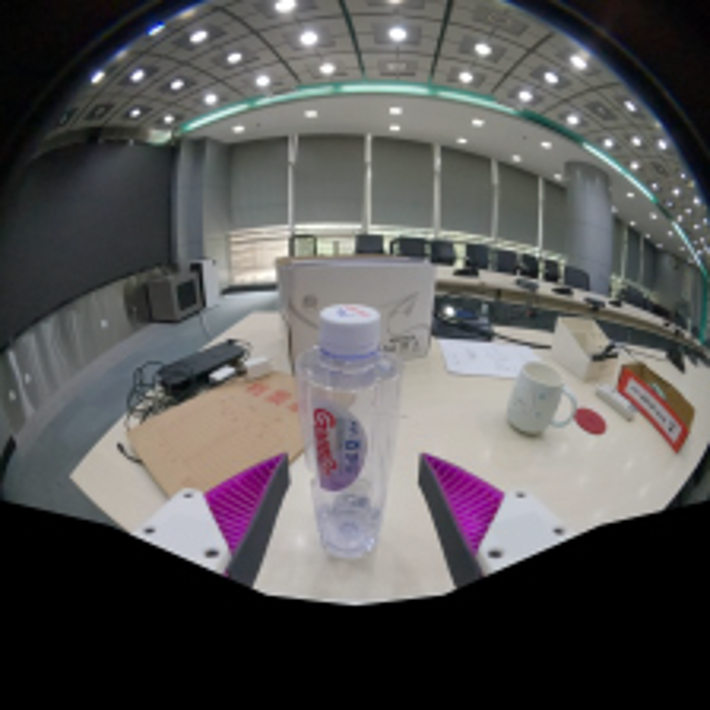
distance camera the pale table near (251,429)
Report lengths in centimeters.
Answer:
39.4
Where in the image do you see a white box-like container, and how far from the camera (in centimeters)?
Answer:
(391,290), 54.0cm
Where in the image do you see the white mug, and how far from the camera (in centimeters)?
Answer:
(543,400), 34.4cm
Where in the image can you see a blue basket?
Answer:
no blue basket in this image
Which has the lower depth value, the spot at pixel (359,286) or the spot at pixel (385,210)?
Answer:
spot at pixel (359,286)
